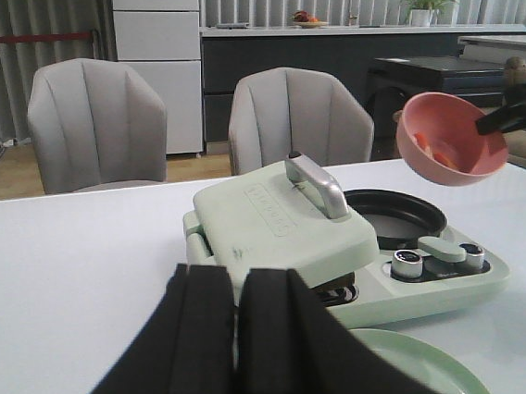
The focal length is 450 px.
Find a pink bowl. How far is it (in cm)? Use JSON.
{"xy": [440, 116], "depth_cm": 59.6}
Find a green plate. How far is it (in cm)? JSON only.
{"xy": [428, 364], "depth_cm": 46.7}
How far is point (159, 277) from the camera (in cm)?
63.4
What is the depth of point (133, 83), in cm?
172.4
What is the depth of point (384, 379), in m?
0.07
